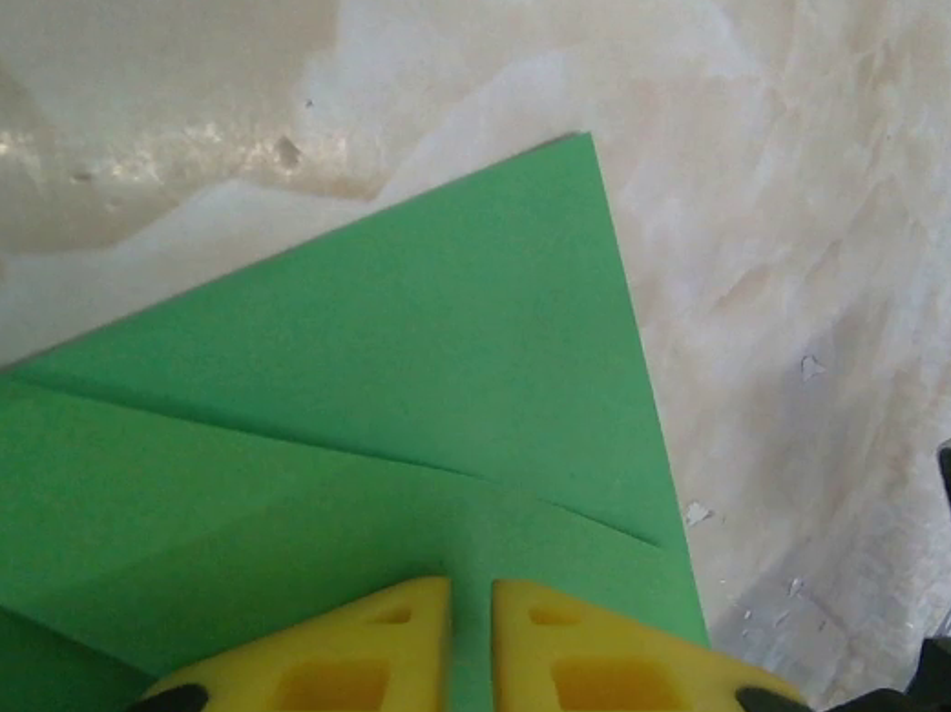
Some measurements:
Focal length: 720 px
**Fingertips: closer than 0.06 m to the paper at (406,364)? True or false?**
true

